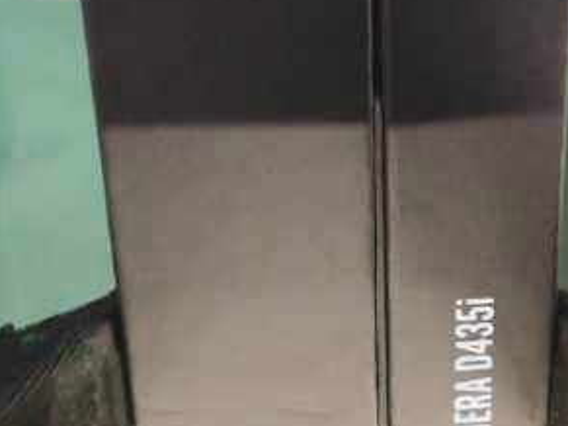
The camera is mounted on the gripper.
Between the spot at <4, 260> and the spot at <432, 231>, the nearer to the camera turns out to be the spot at <432, 231>.
Looking through the camera, the spot at <496, 305> is about 14.8 centimetres away.
The distance from the camera to the spot at <264, 6> is 13.5 centimetres.
In camera coordinates, the spot at <391, 382> has a depth of 15.2 centimetres.
